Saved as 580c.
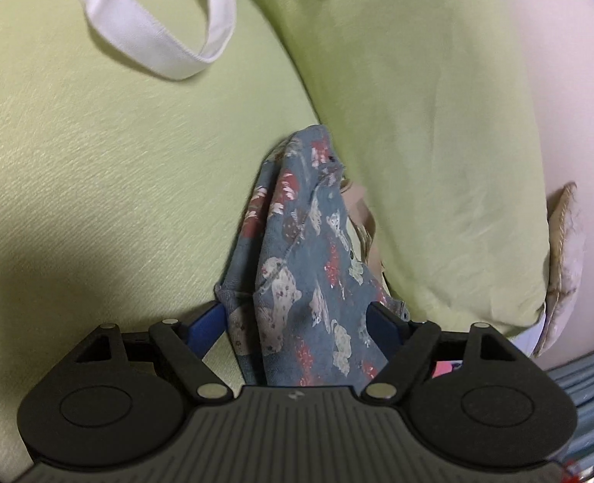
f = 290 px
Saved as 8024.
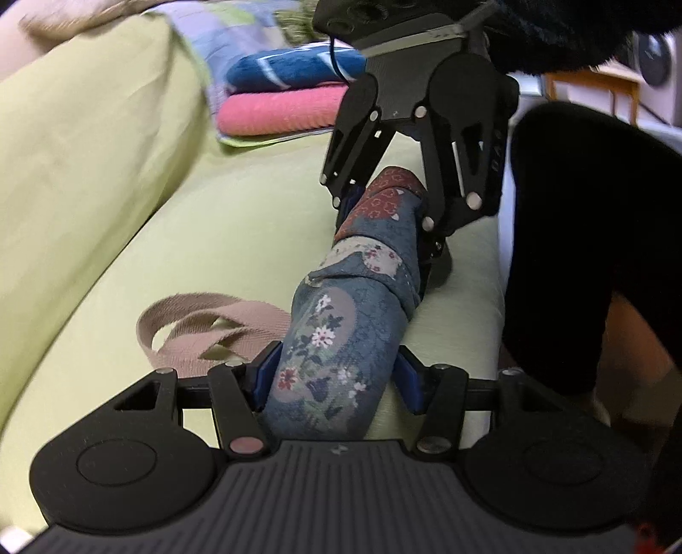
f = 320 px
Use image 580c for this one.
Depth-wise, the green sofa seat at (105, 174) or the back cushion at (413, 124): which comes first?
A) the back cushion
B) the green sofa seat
B)
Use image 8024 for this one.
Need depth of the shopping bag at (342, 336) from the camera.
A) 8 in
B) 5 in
B)
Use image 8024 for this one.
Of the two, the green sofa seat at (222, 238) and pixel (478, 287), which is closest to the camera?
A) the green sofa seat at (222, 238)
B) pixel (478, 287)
B)
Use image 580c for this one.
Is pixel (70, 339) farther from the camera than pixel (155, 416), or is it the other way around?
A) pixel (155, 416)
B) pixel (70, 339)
B)
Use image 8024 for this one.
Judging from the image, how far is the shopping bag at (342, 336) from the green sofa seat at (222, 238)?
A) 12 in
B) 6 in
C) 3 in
A)
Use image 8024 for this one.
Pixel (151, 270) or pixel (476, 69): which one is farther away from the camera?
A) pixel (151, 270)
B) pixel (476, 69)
A)
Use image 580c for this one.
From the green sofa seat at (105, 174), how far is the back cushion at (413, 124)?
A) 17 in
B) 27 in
A)
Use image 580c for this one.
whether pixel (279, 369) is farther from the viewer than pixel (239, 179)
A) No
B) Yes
A)
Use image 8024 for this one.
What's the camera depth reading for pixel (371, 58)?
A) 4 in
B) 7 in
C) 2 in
B)
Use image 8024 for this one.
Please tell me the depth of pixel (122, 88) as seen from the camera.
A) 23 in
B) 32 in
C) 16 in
C)
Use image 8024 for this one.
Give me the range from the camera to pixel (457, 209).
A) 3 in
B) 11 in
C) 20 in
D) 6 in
D)
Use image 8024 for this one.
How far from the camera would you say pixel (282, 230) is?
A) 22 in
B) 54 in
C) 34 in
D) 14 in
D)
